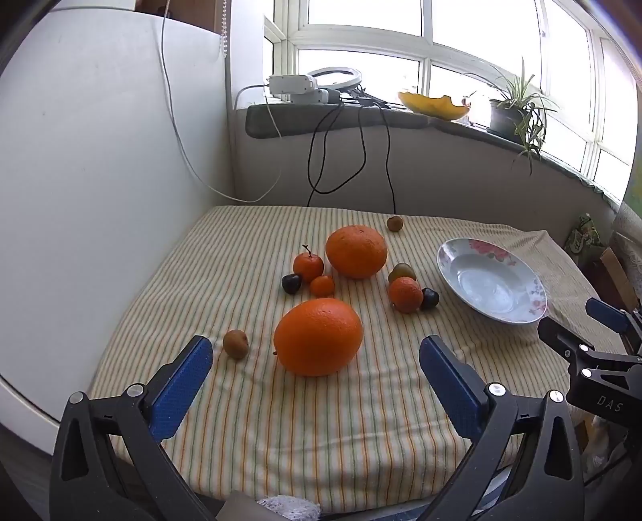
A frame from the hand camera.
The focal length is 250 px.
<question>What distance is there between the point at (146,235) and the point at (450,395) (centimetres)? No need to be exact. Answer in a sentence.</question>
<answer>The Euclidean distance from the point at (146,235) to the point at (450,395) measures 37 centimetres.</answer>
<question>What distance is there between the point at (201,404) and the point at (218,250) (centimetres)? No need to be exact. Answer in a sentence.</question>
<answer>The Euclidean distance from the point at (201,404) to the point at (218,250) measures 23 centimetres.</answer>
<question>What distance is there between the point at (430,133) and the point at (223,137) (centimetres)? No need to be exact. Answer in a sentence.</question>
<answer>The Euclidean distance from the point at (430,133) to the point at (223,137) measures 47 centimetres.</answer>
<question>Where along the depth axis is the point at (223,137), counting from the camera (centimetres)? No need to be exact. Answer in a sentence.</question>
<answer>Along the camera's viewing axis, the point at (223,137) is 48 centimetres out.</answer>
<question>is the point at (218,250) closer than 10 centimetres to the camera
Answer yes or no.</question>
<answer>No.</answer>
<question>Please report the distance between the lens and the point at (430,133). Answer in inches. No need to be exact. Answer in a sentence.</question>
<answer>Seen from the camera, the point at (430,133) lies at a depth of 18 inches.</answer>
